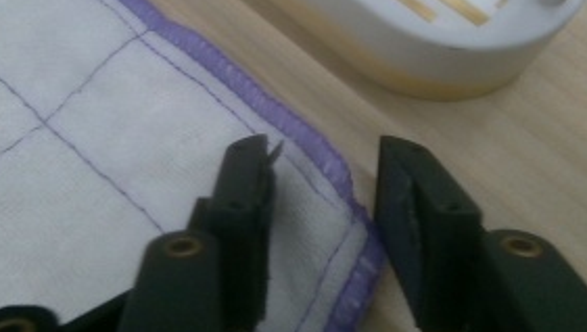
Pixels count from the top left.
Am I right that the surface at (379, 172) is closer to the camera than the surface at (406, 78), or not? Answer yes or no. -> Yes.
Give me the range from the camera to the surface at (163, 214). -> Approx. 10.2 cm.
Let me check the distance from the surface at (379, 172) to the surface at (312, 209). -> Approx. 2.2 cm.
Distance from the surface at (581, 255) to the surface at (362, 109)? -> Approx. 6.4 cm.
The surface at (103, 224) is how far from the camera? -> Approx. 11.3 cm.
